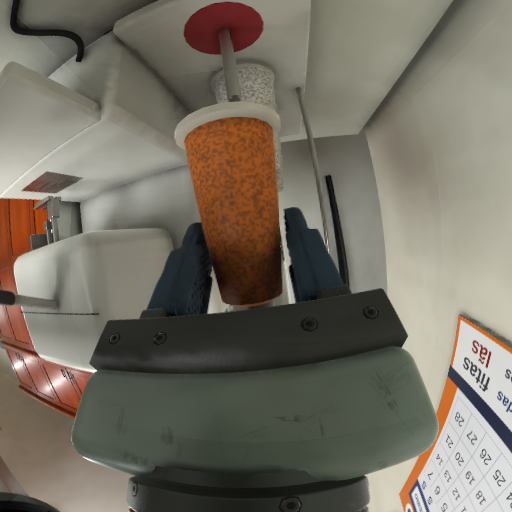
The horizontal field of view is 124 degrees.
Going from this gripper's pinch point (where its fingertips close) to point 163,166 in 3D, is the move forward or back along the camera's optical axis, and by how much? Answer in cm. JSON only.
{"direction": "forward", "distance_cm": 7.9}

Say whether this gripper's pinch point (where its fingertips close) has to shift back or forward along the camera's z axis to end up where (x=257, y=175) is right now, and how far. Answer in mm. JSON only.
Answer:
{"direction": "back", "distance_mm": 44}

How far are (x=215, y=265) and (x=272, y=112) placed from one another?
8.5 centimetres

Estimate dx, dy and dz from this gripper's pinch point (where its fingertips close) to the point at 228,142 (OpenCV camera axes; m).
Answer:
(-0.007, -0.038, -0.051)

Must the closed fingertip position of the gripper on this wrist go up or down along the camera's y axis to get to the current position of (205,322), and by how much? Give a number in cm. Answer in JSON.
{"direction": "down", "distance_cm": 3.4}

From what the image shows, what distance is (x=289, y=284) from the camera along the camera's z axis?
1.075 meters

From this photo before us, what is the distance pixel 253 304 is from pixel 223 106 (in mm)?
97

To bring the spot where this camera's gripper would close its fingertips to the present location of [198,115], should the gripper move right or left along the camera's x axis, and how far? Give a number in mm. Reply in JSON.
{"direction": "left", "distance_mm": 21}

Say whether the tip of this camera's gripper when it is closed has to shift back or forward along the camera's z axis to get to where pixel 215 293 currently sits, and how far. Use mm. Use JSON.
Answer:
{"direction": "forward", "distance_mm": 110}

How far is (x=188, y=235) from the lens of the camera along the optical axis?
13.3 cm

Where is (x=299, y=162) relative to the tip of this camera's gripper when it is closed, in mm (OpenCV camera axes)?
(209, -423, 887)

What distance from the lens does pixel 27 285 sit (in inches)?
5.91

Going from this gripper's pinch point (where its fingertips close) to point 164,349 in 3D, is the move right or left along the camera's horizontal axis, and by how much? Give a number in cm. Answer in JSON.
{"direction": "left", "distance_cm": 2.0}

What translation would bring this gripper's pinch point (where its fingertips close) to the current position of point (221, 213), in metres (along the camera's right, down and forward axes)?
(-0.010, -0.005, -0.043)

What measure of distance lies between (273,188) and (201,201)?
3.7cm

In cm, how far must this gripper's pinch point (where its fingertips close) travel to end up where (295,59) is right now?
16.9

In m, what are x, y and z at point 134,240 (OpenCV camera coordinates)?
(-0.105, -0.013, 0.187)

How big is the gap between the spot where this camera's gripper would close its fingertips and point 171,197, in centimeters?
14.0

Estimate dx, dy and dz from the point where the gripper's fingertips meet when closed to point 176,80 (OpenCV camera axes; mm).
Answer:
(-67, -147, 16)

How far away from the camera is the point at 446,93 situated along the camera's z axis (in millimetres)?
154
